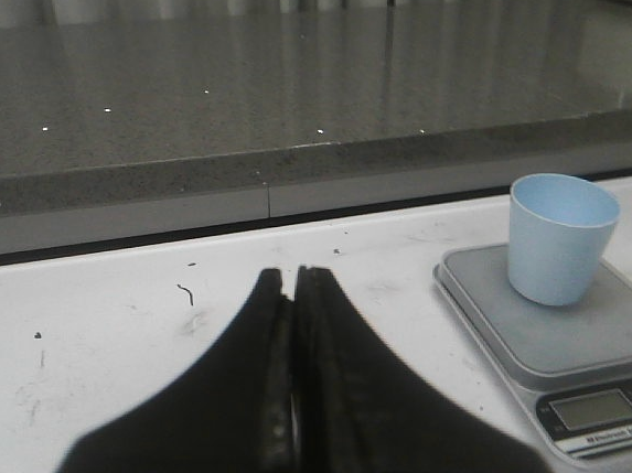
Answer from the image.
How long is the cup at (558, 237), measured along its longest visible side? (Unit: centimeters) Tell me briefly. Taking its longest dimension, the cup at (558, 237) measures about 10.3 centimeters.
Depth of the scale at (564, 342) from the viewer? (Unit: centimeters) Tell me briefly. From the viewpoint of this photo, the scale at (564, 342) is 39.2 centimeters away.
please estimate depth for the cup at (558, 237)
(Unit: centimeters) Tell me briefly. The cup at (558, 237) has a depth from the camera of 38.4 centimeters.
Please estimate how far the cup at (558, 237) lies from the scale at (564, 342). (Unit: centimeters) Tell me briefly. Taking depth into account, the cup at (558, 237) and the scale at (564, 342) are 7.7 centimeters apart.
